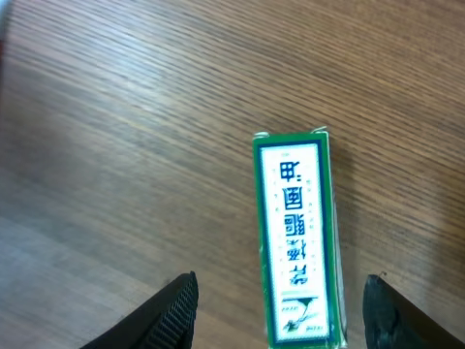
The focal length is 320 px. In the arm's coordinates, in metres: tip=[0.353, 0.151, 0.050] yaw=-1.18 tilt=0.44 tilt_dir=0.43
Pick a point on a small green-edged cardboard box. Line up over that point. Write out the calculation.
Small green-edged cardboard box: pixel (297, 241)
Going straight down, the gripper lands at: (281, 260)
Gap right in the image: about 0.006 m
Gap up in the image: about 0.007 m
Image right, in the arm's axes = (cos(yaw), sin(yaw)) = (cos(-1.18), sin(-1.18)) = (0.381, -0.925)
Image up, in the arm's axes = (-sin(yaw), cos(yaw)) = (0.925, 0.381)
Move = gap right * image right + gap up * image up = 0.006 * (0.381, -0.925) + 0.007 * (0.925, 0.381) = (0.009, -0.003) m
Target = tip + move = (0.353, 0.151) + (0.009, -0.003) = (0.362, 0.148) m
Distance to move = sqrt(0.009^2 + (-0.003)^2) = 0.009 m
Already lined up (within 0.02 m)? 0.009 < 0.02, so yes
